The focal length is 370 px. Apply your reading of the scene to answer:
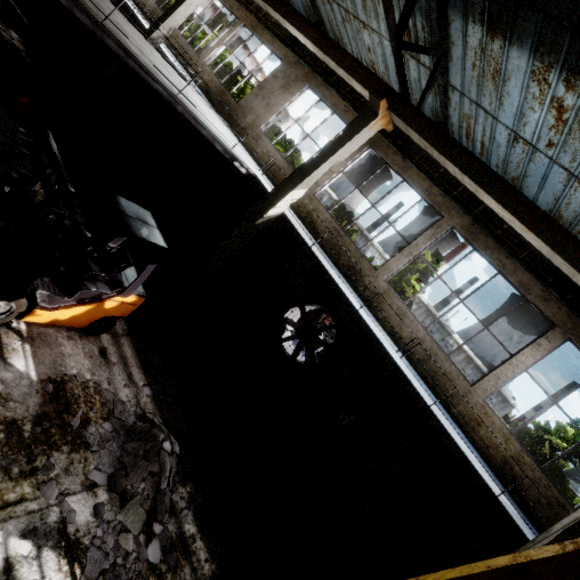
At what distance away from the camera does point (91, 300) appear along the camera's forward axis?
6.59 meters

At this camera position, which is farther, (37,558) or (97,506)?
(97,506)

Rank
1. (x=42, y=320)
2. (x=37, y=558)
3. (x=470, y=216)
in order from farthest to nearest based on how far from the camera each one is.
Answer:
(x=470, y=216)
(x=42, y=320)
(x=37, y=558)

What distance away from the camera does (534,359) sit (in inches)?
356

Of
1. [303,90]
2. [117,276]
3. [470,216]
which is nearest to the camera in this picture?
[117,276]

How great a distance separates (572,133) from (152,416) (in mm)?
9578

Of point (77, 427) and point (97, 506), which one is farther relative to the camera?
point (77, 427)

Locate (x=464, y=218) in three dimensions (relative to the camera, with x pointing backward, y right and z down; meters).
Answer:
(-10.41, 5.17, -2.13)

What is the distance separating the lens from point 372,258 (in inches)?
1116

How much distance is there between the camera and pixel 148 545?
222 inches

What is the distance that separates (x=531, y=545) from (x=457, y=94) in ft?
32.2

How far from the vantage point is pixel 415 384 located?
8.12 meters

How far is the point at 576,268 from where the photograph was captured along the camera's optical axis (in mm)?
6480

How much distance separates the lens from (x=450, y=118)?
10195 millimetres

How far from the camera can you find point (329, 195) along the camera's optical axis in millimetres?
62323

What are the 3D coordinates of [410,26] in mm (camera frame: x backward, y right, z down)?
(-8648, 3087, -6717)

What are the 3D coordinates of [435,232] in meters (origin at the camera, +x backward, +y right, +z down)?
(-10.68, 4.41, -1.76)

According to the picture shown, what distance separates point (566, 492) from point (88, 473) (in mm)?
25893

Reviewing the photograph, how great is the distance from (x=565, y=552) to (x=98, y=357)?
308 inches

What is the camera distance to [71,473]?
539 centimetres

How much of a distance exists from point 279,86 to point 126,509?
1470 centimetres

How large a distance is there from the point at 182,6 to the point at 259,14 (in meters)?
4.03
